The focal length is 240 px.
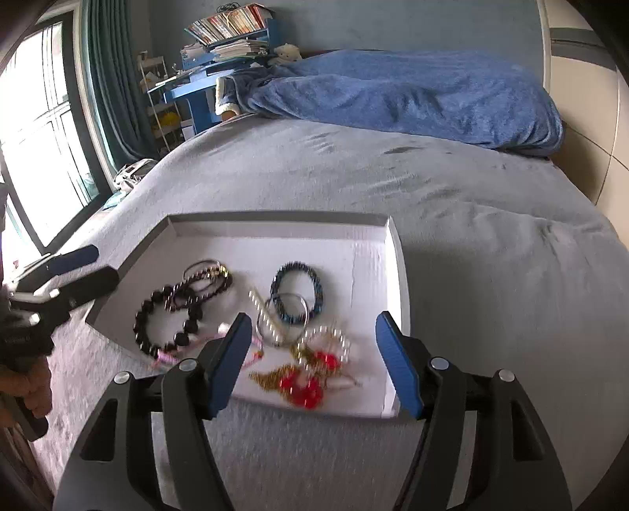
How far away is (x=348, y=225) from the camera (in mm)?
249

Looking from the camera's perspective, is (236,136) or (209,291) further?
(236,136)

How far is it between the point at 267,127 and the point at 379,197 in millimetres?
602

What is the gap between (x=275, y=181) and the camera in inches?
15.95

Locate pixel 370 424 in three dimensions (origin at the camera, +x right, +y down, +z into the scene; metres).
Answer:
(0.039, 0.110, 0.129)

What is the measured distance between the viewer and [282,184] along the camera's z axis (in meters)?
0.395

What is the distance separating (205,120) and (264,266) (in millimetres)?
1871

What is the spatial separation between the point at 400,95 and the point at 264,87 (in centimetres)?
52.9

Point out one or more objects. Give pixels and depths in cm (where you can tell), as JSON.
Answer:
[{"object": "grey bed", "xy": [471, 220], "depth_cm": 28.3}, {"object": "blue beaded bracelet", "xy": [296, 291]}]

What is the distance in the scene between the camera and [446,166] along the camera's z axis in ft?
1.402

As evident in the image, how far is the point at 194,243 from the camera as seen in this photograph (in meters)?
0.290

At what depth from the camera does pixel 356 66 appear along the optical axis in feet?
2.547

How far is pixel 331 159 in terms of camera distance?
454mm

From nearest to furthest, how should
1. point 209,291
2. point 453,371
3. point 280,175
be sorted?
point 453,371 → point 209,291 → point 280,175

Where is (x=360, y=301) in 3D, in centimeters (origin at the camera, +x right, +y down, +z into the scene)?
(4.2, 3.7, 20.3)

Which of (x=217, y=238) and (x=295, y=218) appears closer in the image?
(x=295, y=218)

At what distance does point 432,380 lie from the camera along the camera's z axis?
0.067 m

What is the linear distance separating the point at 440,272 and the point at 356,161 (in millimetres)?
301
